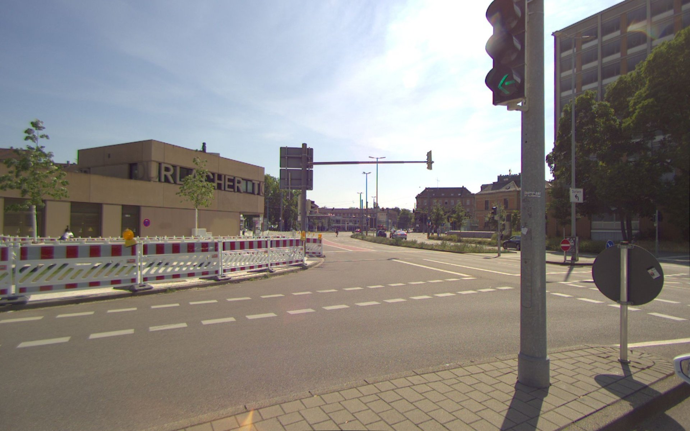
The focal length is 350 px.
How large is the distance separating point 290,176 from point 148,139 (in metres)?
12.6

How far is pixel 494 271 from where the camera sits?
12216mm

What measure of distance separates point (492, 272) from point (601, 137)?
104 feet

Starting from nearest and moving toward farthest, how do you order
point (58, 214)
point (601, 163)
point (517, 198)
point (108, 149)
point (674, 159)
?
point (517, 198)
point (58, 214)
point (108, 149)
point (674, 159)
point (601, 163)

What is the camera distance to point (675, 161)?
100 feet

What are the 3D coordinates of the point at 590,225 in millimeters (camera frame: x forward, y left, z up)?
(50705, -34753, -1009)

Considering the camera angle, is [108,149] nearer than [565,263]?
No

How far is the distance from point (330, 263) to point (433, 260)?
4884 mm

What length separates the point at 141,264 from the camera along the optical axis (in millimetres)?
14500

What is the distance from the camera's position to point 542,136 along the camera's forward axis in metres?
2.98

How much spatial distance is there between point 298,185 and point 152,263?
8.56 meters

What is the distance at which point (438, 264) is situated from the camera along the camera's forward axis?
14.2 metres

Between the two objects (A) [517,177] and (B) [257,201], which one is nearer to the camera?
(A) [517,177]

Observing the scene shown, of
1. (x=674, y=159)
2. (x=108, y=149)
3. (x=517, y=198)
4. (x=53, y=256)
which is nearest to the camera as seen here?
(x=517, y=198)

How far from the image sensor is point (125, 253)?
816cm

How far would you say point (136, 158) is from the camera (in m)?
26.0

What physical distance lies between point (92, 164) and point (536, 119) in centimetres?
3366

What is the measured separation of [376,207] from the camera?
7652 centimetres

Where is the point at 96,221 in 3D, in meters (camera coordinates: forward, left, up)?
(22.48, 15.94, -0.19)

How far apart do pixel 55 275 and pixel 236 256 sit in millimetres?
5822

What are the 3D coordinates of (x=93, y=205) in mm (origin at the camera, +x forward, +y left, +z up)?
(22383, 16080, 756)

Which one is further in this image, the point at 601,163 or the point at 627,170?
the point at 601,163

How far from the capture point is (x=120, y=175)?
76.9ft
